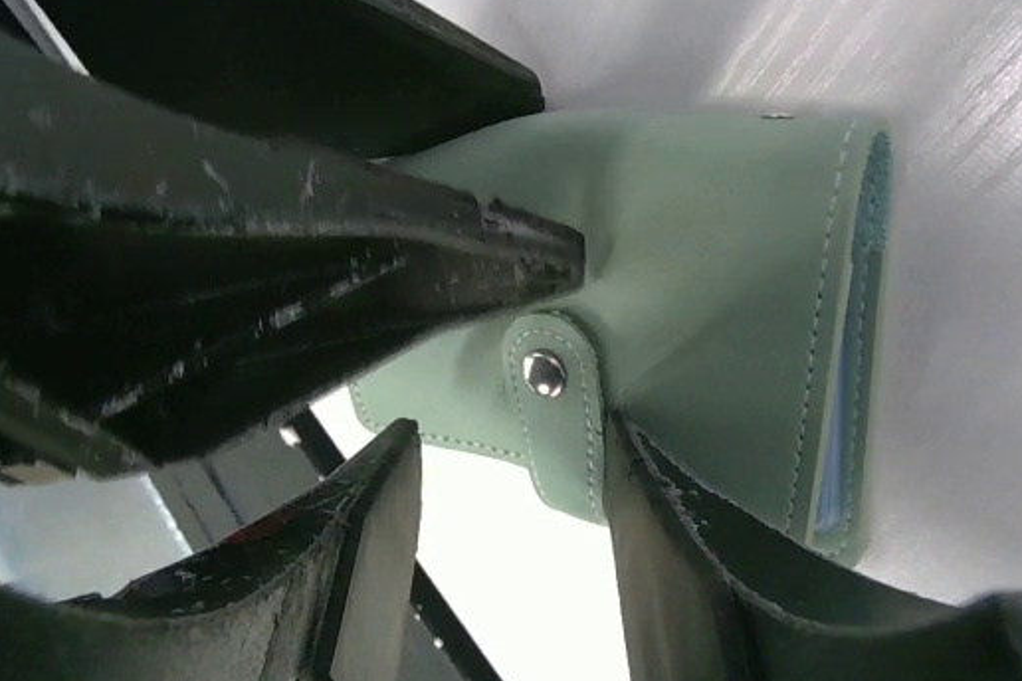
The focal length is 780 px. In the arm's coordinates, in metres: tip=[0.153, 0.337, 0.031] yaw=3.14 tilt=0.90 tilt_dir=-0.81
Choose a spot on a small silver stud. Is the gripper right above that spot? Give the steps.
Small silver stud: at (543, 367)
Where the gripper would land: (538, 424)
Gap right in the image ≈ 0.002 m
Gap up in the image ≈ 0.013 m
Image right, in the arm's axes = (cos(yaw), sin(yaw)) = (cos(3.14), sin(3.14)) = (-1.000, 0.002)
Image up, in the arm's axes = (-sin(yaw), cos(yaw)) = (-0.002, -1.000)
Move = gap right × image right + gap up × image up = 0.002 × (-1.000, 0.002) + 0.013 × (-0.002, -1.000) = (-0.002, -0.013) m
New position = tip + move = (0.153, 0.337) + (-0.002, -0.013) = (0.151, 0.324) m
Length of the move = √((-0.002)² + (-0.013)²) = 0.013 m
Lined up (within 0.02 m)? 0.013 < 0.02, so yes
